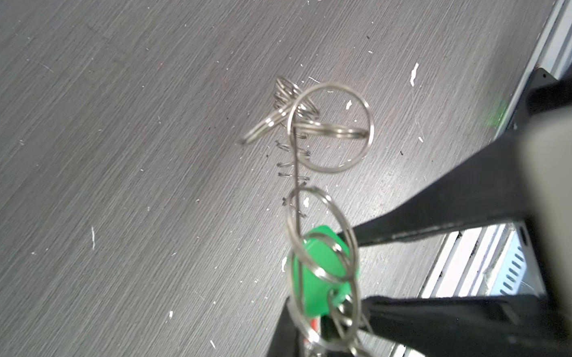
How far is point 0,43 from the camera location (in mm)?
325

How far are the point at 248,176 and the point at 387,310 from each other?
0.27 m

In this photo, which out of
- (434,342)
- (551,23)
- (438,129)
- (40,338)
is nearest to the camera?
(434,342)

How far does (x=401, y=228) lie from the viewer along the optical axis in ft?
0.29

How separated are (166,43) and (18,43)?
0.15 metres

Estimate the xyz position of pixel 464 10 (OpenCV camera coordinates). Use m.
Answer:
(0.281, -0.249, 0.387)

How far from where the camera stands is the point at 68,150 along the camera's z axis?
327mm

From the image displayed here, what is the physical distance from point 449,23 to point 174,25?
39.7cm

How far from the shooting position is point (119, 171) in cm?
33.2

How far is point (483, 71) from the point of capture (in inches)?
15.19

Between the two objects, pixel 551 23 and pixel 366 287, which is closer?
pixel 366 287

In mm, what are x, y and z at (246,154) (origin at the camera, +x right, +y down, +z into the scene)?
(-47, -30, 346)

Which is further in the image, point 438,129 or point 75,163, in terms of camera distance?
point 438,129

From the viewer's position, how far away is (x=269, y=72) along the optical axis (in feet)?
1.16

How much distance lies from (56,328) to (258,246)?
21.9 cm

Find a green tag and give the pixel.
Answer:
(317, 274)

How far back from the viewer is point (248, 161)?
346 millimetres

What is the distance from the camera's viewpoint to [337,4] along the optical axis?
1.201ft
